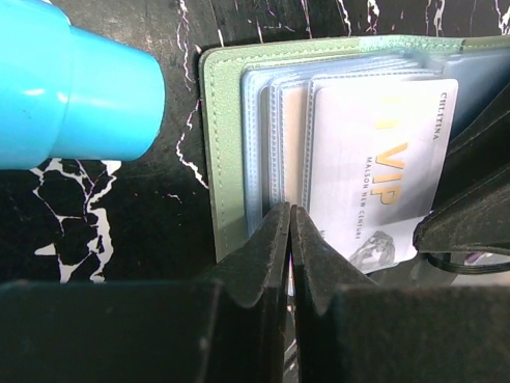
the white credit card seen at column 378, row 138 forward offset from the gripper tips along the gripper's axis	0.017 m
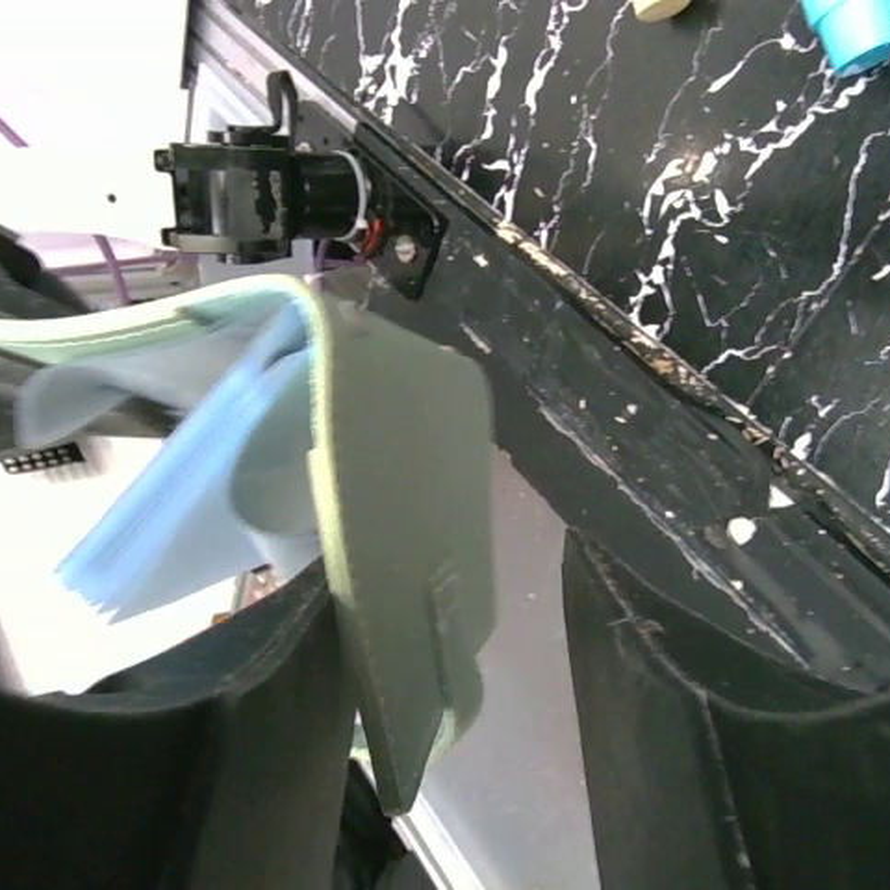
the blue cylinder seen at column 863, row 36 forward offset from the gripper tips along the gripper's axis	0.213 m
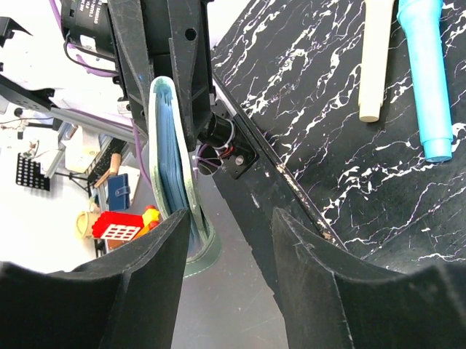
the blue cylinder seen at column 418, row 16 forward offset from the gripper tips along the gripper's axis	0.299 m
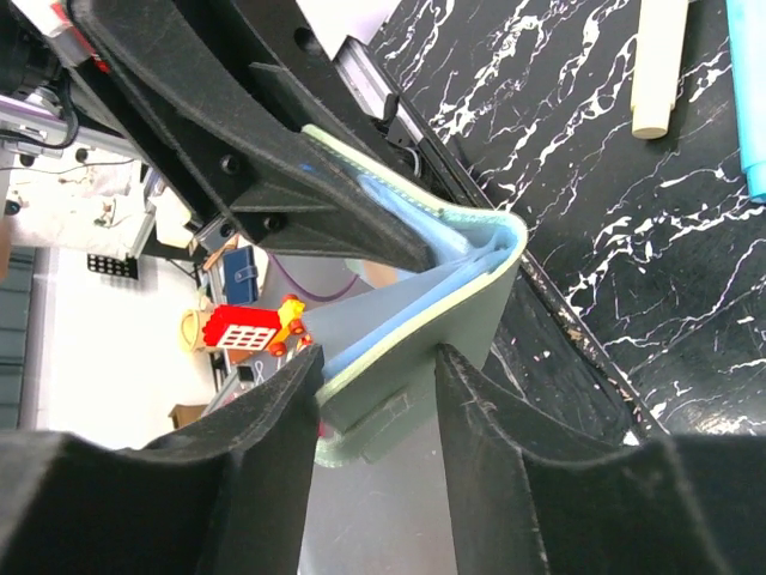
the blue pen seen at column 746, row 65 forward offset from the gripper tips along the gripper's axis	0.240 m
